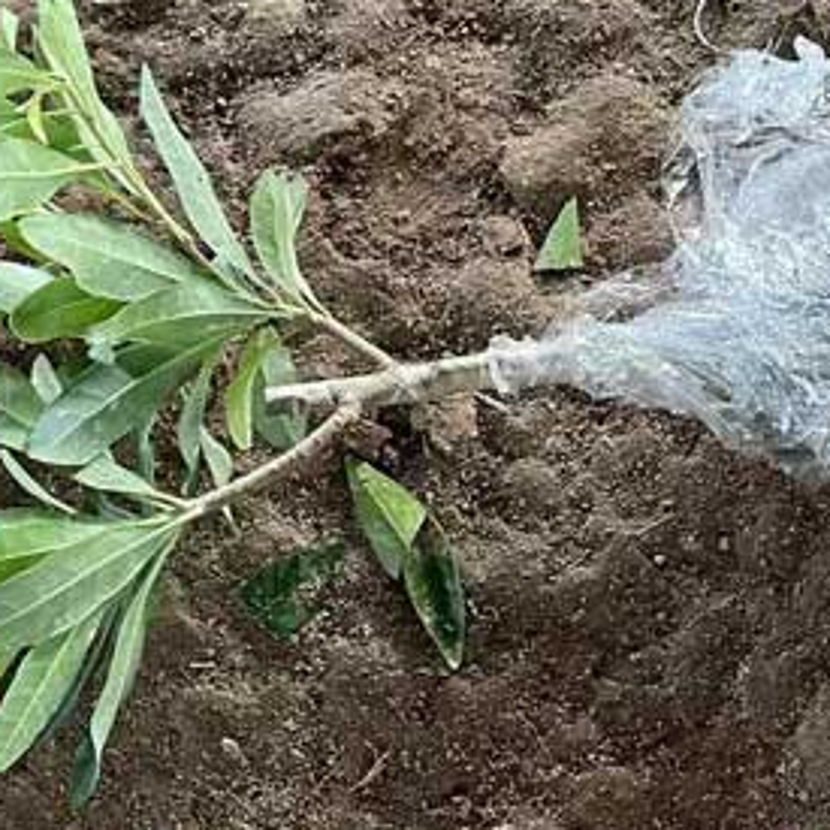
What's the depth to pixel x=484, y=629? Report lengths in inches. 44.7 in.
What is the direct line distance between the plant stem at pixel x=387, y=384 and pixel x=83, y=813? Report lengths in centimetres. 19.8 cm.
